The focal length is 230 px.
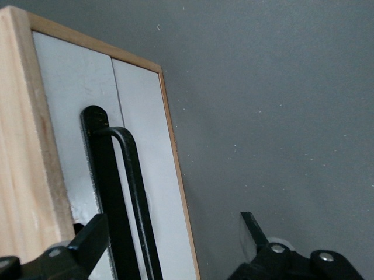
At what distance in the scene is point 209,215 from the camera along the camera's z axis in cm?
33.9

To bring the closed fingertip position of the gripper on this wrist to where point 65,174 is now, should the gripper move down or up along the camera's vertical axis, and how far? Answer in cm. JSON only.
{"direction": "up", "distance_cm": 3.9}

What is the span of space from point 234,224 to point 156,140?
6.58 inches

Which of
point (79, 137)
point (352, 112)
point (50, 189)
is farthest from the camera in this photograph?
point (352, 112)

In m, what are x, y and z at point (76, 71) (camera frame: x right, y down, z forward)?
(-0.092, -0.058, 0.185)

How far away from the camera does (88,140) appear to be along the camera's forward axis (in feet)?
0.600

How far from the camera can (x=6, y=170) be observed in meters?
0.161

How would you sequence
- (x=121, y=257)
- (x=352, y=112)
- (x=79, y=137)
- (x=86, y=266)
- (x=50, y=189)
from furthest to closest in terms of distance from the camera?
1. (x=352, y=112)
2. (x=121, y=257)
3. (x=79, y=137)
4. (x=50, y=189)
5. (x=86, y=266)

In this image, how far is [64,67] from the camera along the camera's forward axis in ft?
0.567

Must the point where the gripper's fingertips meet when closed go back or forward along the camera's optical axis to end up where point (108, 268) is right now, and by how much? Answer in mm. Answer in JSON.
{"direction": "forward", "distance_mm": 24}

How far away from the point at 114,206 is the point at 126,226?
2.6 centimetres

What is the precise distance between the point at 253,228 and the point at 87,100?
0.163m

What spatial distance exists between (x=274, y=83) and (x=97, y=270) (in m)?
0.276

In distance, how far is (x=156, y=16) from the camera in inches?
13.03

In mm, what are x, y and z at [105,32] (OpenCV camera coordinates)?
(-134, -178, 364)

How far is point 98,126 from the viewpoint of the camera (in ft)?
0.636

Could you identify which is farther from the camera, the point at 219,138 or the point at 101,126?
the point at 219,138

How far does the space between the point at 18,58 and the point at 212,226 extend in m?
0.301

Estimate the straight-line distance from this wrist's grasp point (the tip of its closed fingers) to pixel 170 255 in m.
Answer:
0.139

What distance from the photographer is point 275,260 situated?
97 millimetres

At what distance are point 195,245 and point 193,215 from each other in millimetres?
49

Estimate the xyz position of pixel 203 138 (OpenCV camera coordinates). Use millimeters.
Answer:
(21, -6, 328)

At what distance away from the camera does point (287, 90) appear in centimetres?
28.3

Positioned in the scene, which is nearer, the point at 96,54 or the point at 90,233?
the point at 90,233

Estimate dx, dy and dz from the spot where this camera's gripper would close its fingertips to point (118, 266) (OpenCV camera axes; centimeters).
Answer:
(-5.1, 4.6, 3.1)

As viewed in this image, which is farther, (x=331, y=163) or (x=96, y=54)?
(x=331, y=163)

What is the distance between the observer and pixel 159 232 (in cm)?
26.5
